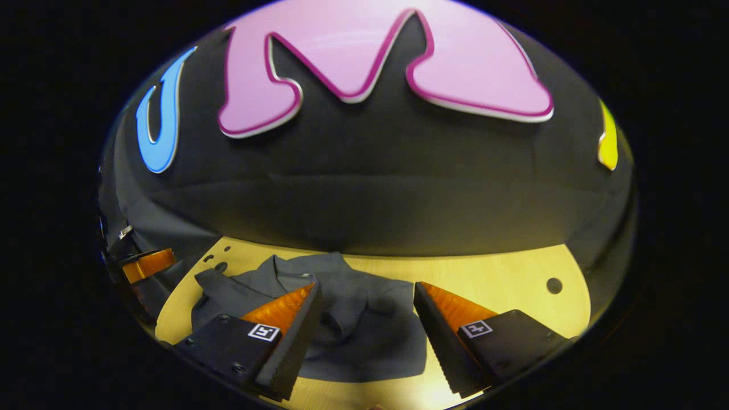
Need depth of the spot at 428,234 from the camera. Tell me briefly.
I'd say 28.4 cm.
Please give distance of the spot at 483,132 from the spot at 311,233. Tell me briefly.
They're about 31.6 cm apart.
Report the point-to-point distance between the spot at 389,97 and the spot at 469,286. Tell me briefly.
Estimated: 36.6 cm.
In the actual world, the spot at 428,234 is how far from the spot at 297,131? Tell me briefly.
That's roughly 24.9 cm.
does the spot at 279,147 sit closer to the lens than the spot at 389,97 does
no
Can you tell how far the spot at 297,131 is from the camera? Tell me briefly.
I'd say 15.9 cm.
